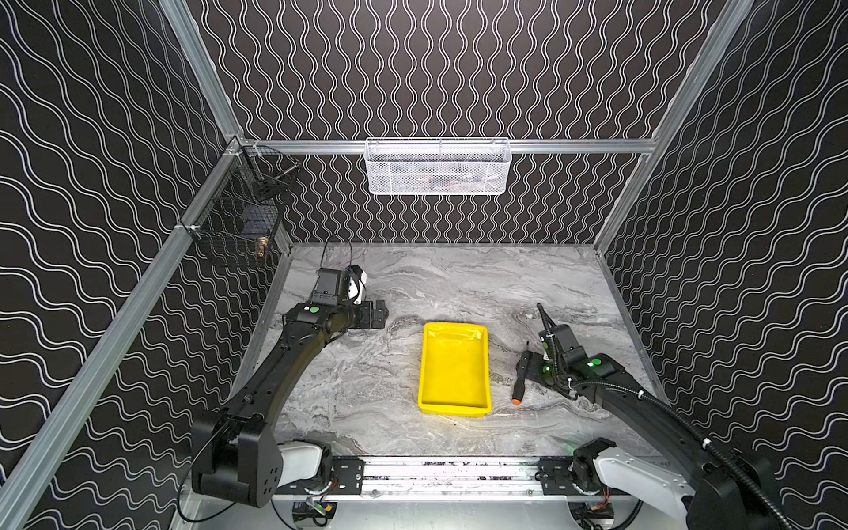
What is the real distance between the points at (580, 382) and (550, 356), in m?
0.097
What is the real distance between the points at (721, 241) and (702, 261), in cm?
51.4
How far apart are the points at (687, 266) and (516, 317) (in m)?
0.737
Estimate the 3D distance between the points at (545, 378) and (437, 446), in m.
0.311
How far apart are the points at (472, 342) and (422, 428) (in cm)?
28.2
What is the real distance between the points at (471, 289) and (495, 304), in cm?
9.4
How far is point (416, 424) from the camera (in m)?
0.836
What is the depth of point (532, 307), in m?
1.062
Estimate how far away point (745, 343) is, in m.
0.675
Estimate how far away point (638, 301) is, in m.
1.038
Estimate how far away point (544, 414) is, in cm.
85.2
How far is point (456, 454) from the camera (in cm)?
79.4
